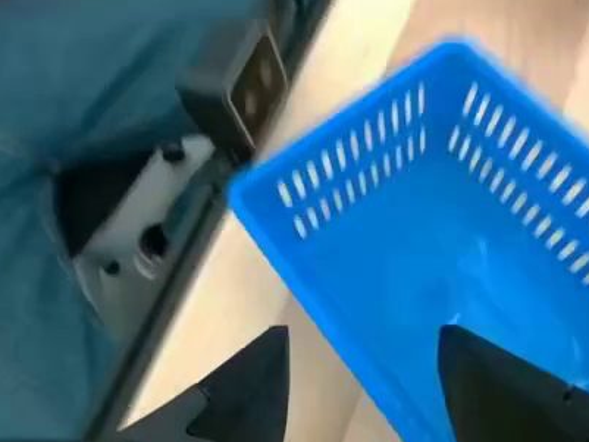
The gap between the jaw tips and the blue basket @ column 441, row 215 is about 13 cm.
